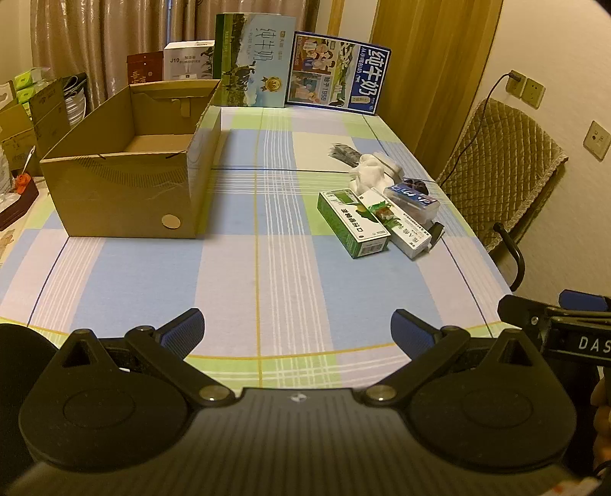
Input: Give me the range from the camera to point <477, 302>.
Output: About 34.3cm
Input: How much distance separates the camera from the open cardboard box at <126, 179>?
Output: About 28.0cm
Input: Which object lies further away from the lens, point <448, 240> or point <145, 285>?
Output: Point <448, 240>
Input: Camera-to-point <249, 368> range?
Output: About 25.3cm
